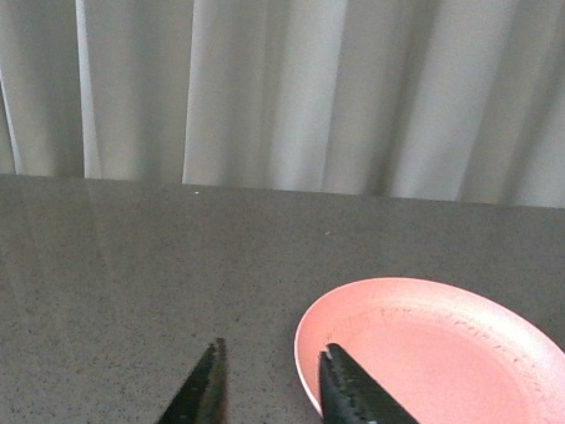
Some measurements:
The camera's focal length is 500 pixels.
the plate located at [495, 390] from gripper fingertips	377 mm.
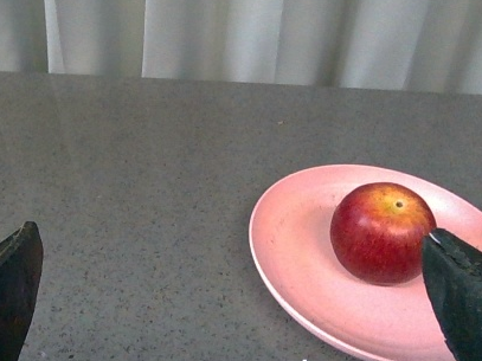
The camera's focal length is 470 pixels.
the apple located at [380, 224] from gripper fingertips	292 mm.
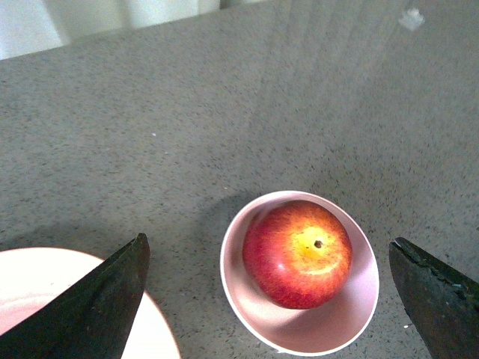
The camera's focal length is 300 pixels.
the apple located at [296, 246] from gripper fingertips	100 mm.
